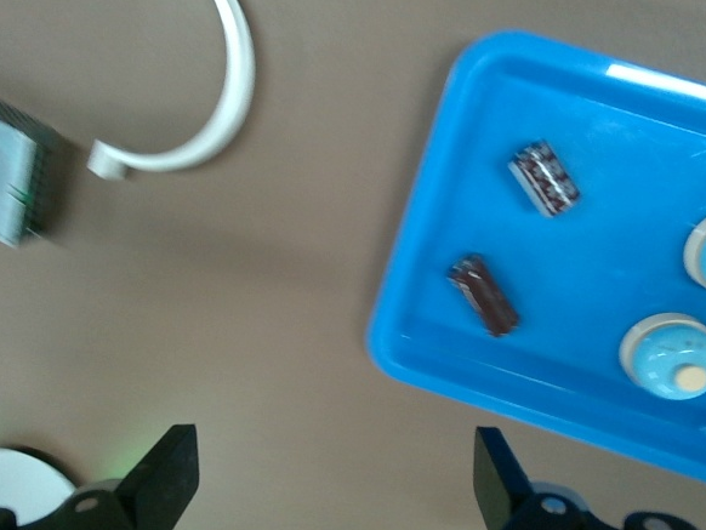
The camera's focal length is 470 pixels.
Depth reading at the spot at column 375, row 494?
459mm

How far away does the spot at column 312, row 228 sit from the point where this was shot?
383mm

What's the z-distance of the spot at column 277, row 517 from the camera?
493mm

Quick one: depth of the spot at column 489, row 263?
364mm

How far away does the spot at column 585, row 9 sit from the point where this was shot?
302mm

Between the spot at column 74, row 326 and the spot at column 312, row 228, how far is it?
264mm

